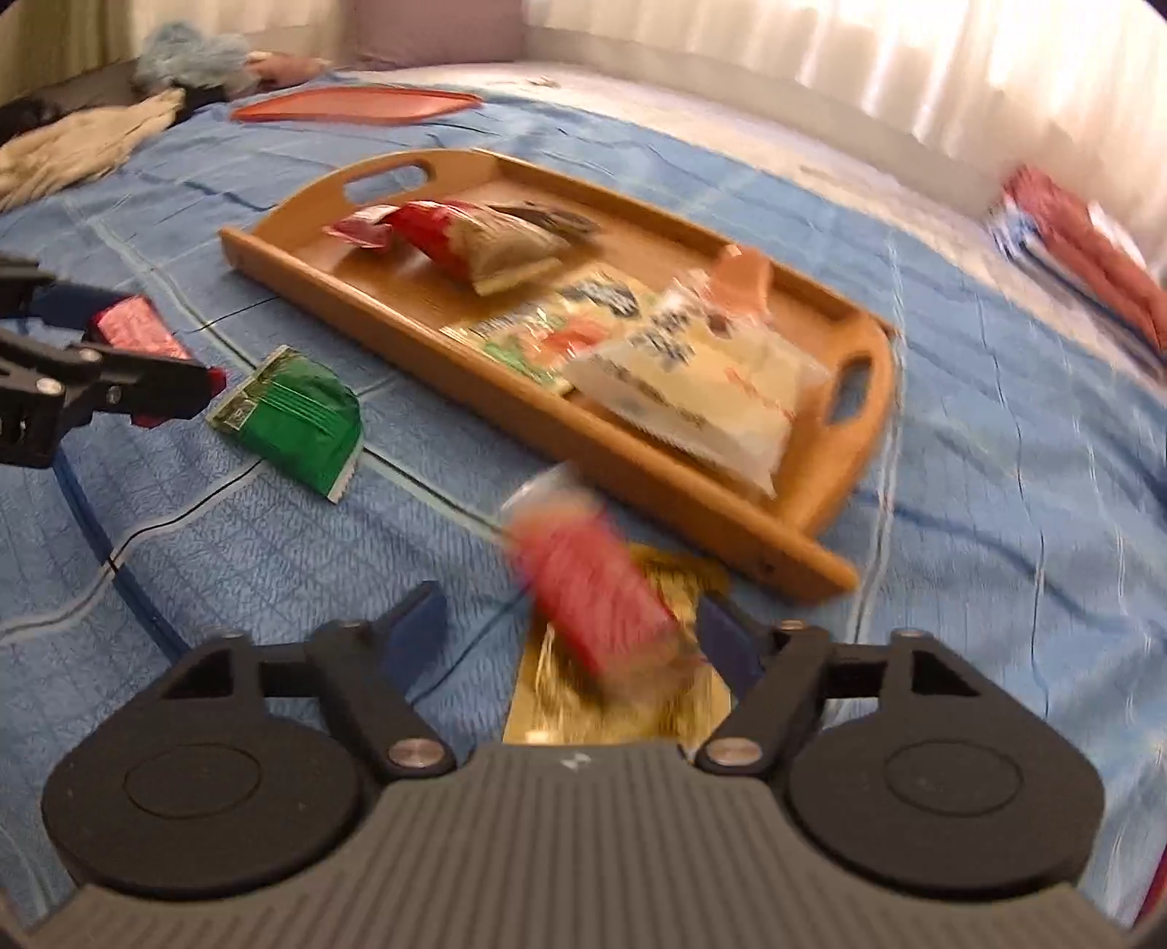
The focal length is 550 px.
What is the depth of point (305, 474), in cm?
17.1
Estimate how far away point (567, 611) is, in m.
0.139
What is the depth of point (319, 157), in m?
0.424
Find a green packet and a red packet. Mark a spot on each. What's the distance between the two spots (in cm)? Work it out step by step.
Green packet: pixel (292, 409), depth ≈ 18.0 cm
Red packet: pixel (591, 585), depth ≈ 13.9 cm
Gap across the image ≈ 12.0 cm
Depth gap = 18.0 − 13.9 = 4.1 cm
Straight-line distance = √(gap across the image² + depth gap²) = √(12.0² + 4.1²) = 12.7 cm
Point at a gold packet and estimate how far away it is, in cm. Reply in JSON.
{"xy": [657, 701], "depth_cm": 13.8}
